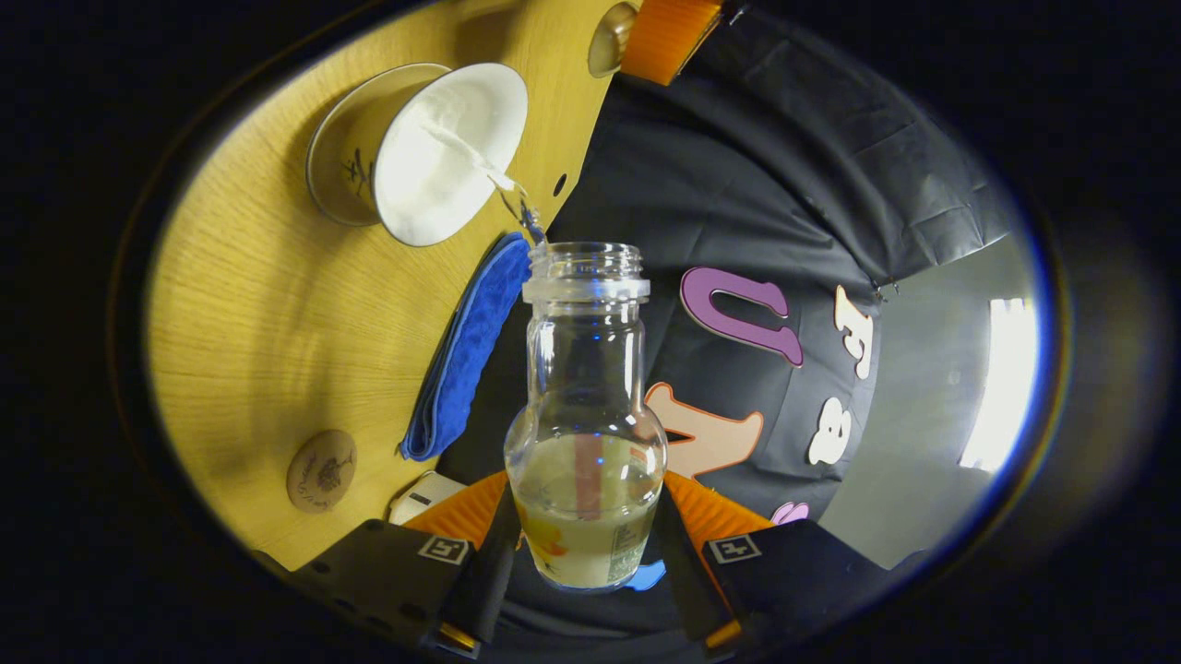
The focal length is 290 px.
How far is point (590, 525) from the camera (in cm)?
8.4
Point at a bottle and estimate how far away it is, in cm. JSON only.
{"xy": [584, 441], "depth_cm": 9.1}
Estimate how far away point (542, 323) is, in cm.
9.3
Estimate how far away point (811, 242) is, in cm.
77.9
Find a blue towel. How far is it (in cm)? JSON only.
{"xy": [502, 273], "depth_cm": 35.0}
